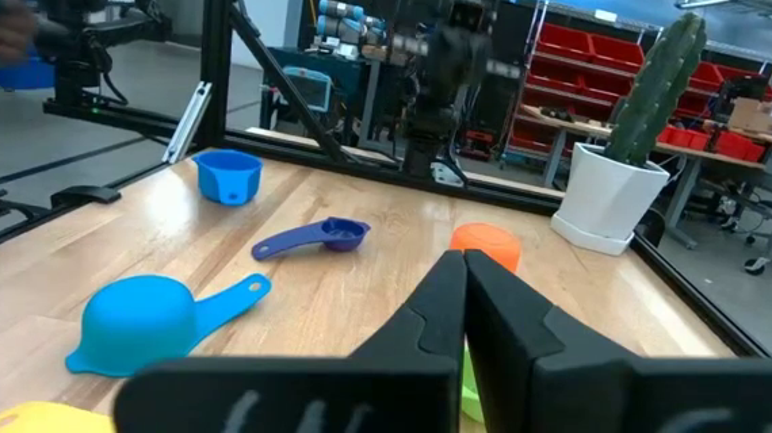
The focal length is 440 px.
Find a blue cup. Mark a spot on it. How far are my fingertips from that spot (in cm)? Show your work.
Where the fingertips would meet: at (458, 267), depth: about 10.9 cm
Blue cup: at (230, 169), depth: about 51.4 cm
Ahead = object depth - fingertip depth = 51.4 - 10.9 = 40.5 cm
Right of the fingertips: about -22.8 cm
Down from the fingertips: about -4.6 cm
Distance = sqrt(ahead^2 + right^2 + down^2) = sqrt(40.5^2 + (-22.8)^2 + (-4.6)^2) = 46.7 cm
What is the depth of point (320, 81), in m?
2.464
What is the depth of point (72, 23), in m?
0.677
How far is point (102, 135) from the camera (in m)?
2.976
